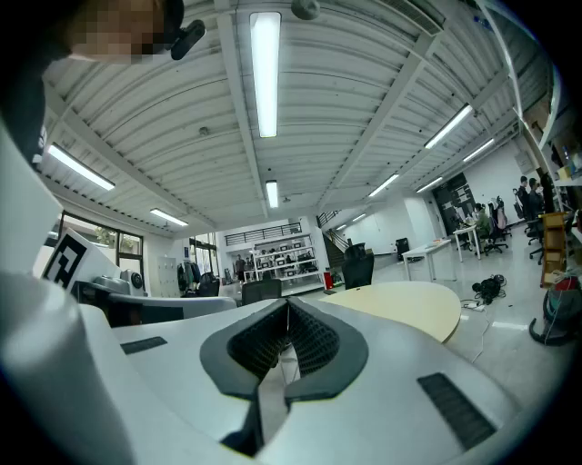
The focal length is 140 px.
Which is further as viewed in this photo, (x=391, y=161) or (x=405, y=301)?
(x=391, y=161)

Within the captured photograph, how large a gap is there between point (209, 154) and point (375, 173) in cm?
403.9

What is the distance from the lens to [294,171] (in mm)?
2865

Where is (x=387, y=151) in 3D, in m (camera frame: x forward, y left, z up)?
(2.502, -2.252, 1.836)

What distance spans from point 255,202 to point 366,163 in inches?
123.39

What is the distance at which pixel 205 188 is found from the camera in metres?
2.653

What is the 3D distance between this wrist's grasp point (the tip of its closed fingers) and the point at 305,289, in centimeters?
446.4

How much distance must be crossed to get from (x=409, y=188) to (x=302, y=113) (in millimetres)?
5370

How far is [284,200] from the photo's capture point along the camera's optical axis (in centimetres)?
344.6

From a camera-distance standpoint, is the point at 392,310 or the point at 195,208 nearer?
the point at 392,310

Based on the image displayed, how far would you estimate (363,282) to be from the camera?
1496mm

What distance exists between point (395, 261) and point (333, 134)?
526.5cm

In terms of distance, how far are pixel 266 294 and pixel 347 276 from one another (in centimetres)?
92.6

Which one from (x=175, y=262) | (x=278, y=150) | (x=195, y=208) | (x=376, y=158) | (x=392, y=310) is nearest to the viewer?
(x=392, y=310)

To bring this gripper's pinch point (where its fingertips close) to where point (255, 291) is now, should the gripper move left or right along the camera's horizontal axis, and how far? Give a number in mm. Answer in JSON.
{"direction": "left", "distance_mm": 371}

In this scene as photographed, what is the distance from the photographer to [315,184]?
11.946 feet

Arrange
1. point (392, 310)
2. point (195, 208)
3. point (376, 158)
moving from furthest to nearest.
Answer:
point (195, 208) > point (376, 158) > point (392, 310)

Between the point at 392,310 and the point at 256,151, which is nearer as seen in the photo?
the point at 392,310

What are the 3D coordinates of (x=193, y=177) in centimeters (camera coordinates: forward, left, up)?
(221.0, 183.4, 101.9)

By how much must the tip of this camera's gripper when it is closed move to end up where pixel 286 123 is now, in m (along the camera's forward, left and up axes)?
(1.566, 0.033, 1.583)

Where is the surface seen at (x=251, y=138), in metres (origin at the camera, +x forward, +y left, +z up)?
(1.619, 0.516, 1.252)

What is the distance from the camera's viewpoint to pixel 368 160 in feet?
9.205

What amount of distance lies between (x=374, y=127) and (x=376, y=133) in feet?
0.322

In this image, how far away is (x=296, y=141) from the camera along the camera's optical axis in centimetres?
203.4

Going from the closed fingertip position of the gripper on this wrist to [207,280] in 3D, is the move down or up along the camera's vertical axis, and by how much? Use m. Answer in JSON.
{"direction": "down", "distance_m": 0.707}

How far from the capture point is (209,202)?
3.237 meters

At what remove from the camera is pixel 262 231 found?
5.218 metres
